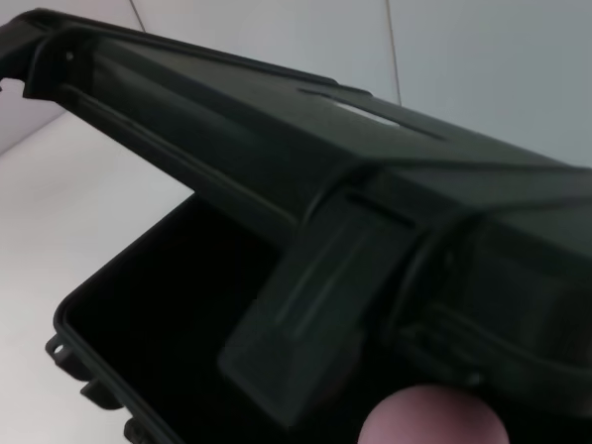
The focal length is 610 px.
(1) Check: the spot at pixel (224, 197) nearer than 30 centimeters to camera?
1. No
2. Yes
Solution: 2
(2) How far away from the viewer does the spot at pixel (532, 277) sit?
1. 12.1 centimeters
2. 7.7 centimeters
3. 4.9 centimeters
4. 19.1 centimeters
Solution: 1
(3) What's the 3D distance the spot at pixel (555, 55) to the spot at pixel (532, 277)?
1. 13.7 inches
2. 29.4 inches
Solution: 1
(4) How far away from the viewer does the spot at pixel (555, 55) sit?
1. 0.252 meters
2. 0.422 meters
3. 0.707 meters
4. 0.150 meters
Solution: 2
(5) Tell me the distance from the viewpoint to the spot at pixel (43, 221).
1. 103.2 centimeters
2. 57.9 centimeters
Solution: 2
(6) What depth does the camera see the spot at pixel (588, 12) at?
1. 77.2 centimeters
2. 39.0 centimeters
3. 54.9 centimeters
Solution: 2
